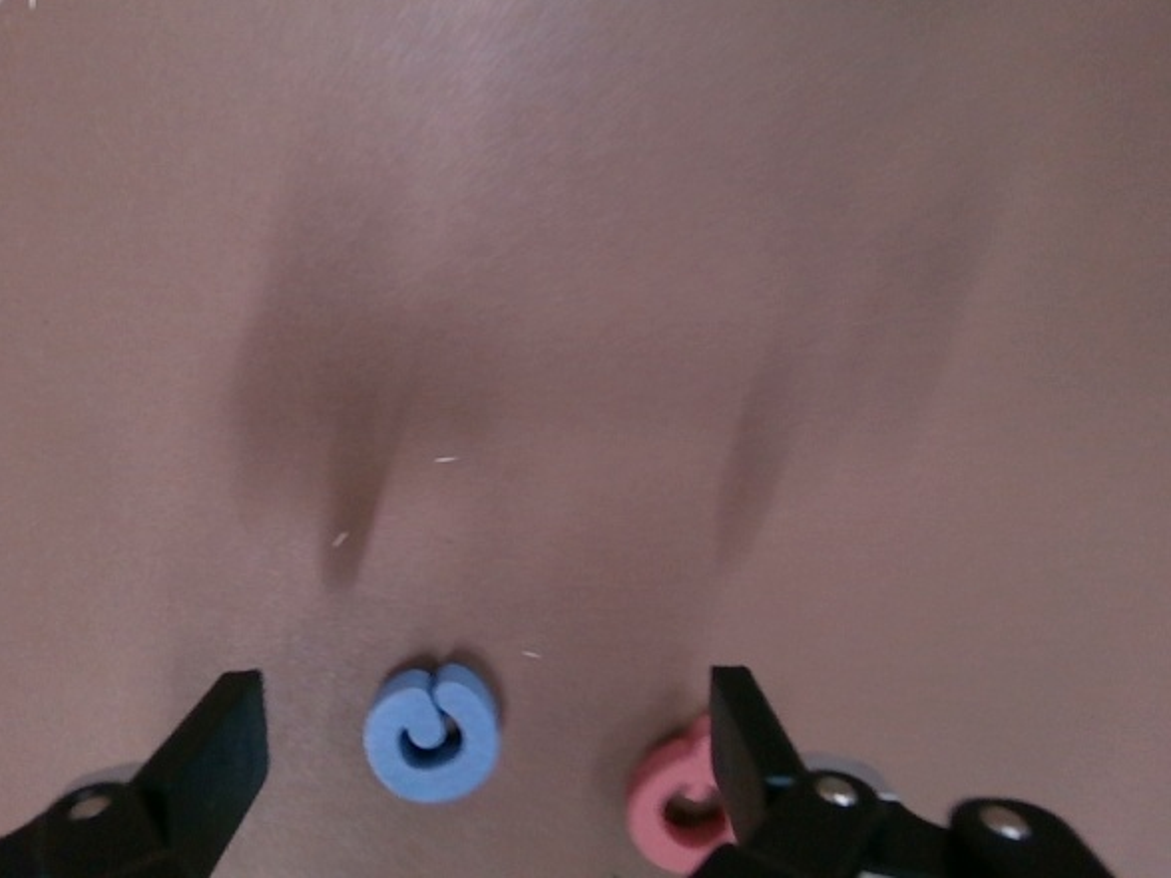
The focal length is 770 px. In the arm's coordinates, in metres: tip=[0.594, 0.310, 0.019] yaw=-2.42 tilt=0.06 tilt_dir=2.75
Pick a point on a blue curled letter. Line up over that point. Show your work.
Blue curled letter: pixel (431, 731)
Where the gripper would land: (490, 635)
Gap right in the image ≈ -0.014 m
Gap up in the image ≈ -0.020 m
Image right, in the arm's axes = (cos(yaw), sin(yaw)) = (cos(-2.42), sin(-2.42)) = (-0.751, -0.661)
Image up, in the arm's axes = (-sin(yaw), cos(yaw)) = (0.661, -0.751)
Move = gap right × image right + gap up × image up = -0.014 × (-0.751, -0.661) + (-0.020) × (0.661, -0.751) = (-0.003, 0.024) m
Target = tip + move = (0.594, 0.310) + (-0.003, 0.024) = (0.591, 0.334) m
Distance to move = √((-0.003)² + 0.024²) = 0.024 m
Lined up before moving (within 0.02 m)? 0.024 ≥ 0.02, so no
